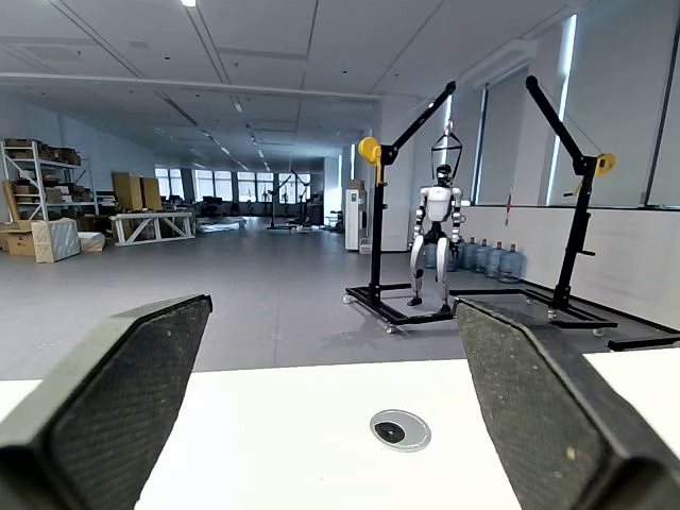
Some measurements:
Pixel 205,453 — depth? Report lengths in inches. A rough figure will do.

11in

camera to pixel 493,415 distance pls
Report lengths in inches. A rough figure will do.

3in

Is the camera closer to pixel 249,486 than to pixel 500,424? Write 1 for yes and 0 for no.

0

